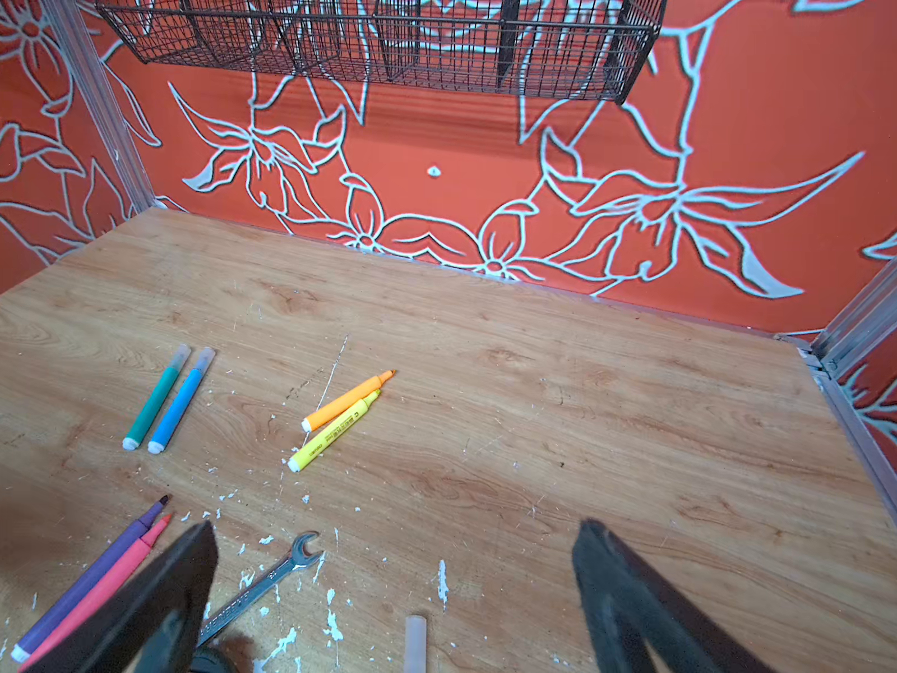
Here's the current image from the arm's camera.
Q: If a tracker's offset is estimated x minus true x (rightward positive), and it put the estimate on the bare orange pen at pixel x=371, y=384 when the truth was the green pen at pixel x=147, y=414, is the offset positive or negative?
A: positive
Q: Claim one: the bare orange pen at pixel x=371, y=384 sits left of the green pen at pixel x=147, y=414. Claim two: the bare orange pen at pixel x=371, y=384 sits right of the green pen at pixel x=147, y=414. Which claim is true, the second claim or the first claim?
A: the second claim
